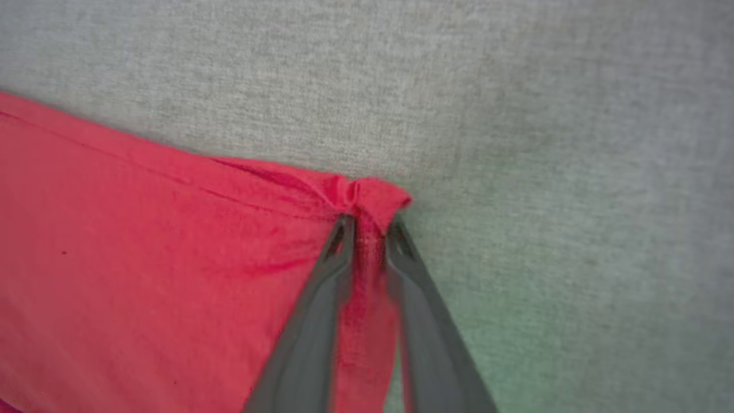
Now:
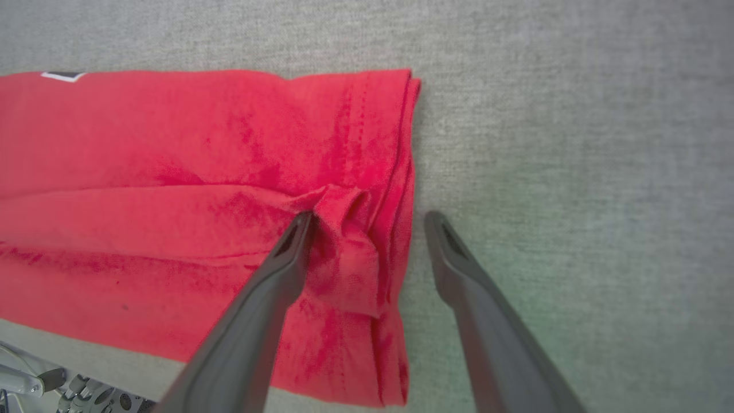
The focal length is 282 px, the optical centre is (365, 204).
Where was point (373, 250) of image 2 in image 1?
moved
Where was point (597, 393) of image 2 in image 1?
out of view
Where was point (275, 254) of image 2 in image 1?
on the gripper
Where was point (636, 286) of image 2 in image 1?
out of view
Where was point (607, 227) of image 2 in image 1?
out of view
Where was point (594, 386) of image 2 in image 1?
out of view
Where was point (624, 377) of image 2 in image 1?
out of view
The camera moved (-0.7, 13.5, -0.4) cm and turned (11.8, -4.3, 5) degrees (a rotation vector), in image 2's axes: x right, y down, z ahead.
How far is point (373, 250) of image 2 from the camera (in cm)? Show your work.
Same point in image 1: it moved, so can't triangulate
Estimated depth ≈ 9.0 cm
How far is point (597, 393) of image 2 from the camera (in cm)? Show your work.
Same point in image 1: out of view, so can't triangulate
Estimated depth ≈ 9.1 cm
